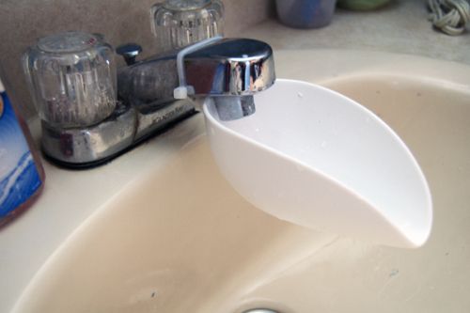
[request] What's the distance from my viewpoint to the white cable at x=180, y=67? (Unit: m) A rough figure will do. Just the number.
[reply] 0.47
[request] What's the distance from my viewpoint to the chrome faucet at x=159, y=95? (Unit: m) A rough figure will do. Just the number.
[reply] 0.50
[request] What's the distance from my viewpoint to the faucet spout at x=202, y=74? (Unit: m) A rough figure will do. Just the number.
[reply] 0.47
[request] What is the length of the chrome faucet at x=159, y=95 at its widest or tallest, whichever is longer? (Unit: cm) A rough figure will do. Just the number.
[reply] 17
